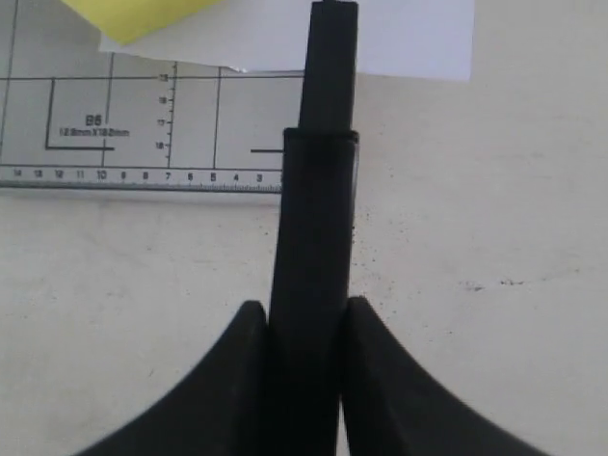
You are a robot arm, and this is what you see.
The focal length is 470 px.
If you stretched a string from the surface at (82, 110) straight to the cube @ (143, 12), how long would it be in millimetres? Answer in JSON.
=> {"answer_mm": 52}
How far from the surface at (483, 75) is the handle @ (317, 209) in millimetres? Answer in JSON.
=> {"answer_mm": 156}
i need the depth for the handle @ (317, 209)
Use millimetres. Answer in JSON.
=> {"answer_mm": 105}
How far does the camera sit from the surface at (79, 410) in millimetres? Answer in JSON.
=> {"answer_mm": 248}
